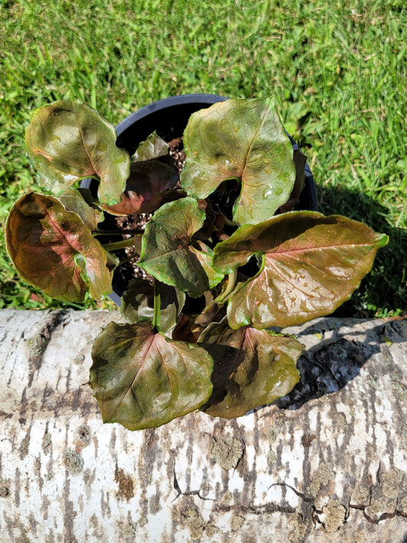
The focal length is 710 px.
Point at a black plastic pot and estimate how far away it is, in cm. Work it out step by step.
Pixel: (170, 128)
Edge pixels: (117, 135), (308, 165)
Size in pixels = sqrt((308 - 117)**2 + (165 - 135)**2) = 193 px
Real size ~ 15.9 cm
Depth = focal length * real size / size in pixels = 710 * 15.9 / 193 = 58.5 cm
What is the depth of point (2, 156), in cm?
75.4
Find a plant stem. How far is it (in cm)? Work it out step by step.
Pixel: (156, 305)
Edge pixels: (156, 279), (156, 329)
Size in pixels = 329 - 279 = 50 px
Real size ~ 3.5 cm
Depth = focal length * real size / size in pixels = 710 * 3.5 / 50 = 49.7 cm
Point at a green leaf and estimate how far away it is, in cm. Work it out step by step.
Pixel: (296, 266)
Edge pixels: (229, 298), (386, 236)
Size in pixels = sqrt((386 - 229)**2 + (298 - 236)**2) = 169 px
Real size ~ 10.4 cm
Depth = focal length * real size / size in pixels = 710 * 10.4 / 169 = 43.7 cm
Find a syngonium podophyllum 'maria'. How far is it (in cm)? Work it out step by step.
Pixel: (185, 257)
Edge pixels: (27, 144), (302, 346)
Size in pixels = sqrt((302 - 27)**2 + (346 - 144)**2) = 341 px
Real size ~ 22.7 cm
Depth = focal length * real size / size in pixels = 710 * 22.7 / 341 = 47.3 cm
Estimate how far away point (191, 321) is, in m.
0.520
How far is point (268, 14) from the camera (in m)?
0.770
